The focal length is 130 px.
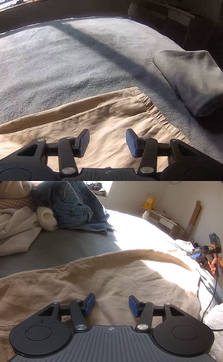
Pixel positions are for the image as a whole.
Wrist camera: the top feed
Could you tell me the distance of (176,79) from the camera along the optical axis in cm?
29.1

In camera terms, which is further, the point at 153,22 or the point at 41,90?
the point at 153,22

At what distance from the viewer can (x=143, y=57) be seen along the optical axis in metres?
0.41

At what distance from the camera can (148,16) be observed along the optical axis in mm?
1307

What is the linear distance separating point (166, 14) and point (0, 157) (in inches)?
57.29

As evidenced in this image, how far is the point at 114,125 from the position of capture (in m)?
0.21

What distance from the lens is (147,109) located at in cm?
24.1

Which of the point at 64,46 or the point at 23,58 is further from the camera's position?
the point at 64,46

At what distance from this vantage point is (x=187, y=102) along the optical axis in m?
0.26

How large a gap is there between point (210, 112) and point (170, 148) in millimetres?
234

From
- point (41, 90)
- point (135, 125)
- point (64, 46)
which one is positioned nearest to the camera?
point (135, 125)

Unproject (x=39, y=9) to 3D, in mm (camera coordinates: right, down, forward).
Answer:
(-766, -901, 1108)

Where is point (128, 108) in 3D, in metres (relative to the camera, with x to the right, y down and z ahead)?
(0.030, 0.033, 0.238)

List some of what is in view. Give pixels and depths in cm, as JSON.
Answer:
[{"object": "stitched hem", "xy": [155, 111], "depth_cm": 23.9}, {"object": "folded grey garment", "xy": [197, 81], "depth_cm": 27.1}, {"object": "trouser leg", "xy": [109, 117], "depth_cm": 22.6}]

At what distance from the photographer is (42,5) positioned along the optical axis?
43.07 inches

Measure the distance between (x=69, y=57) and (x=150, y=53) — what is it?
0.26m

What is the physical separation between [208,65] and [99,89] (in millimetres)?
330

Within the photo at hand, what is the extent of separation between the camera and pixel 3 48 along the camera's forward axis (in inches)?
17.07
